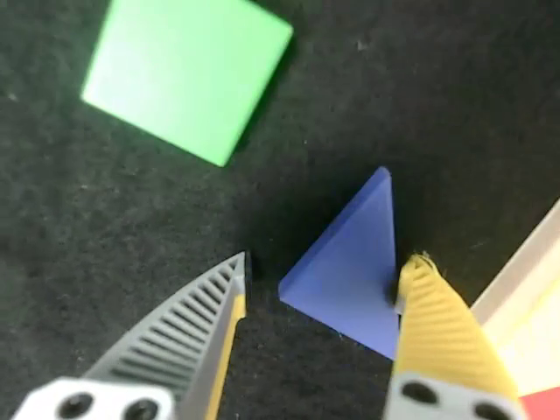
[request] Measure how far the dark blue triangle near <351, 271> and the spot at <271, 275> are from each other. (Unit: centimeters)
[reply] 2.3 cm
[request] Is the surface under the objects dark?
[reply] Yes, the surface is dark, close to black.
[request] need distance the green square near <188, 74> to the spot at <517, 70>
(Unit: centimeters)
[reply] 7.5 cm
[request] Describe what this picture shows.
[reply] Two gripper fingers, one grey and one yellow, are on either side of a blue triangular piece on a dark surface, with a green four-sided piece at the upper left and part of a pale, wood-like object with a red area at the right edge.
